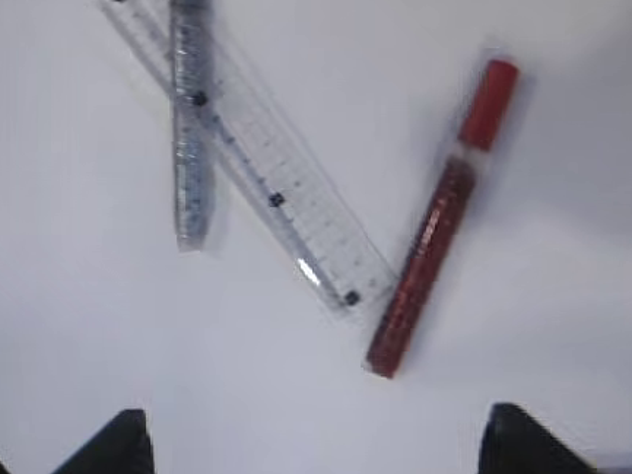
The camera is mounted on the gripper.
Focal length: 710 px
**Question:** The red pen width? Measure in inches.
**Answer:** 0.6 in

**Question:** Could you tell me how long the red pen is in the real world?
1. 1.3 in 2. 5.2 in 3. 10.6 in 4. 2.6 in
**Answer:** 2

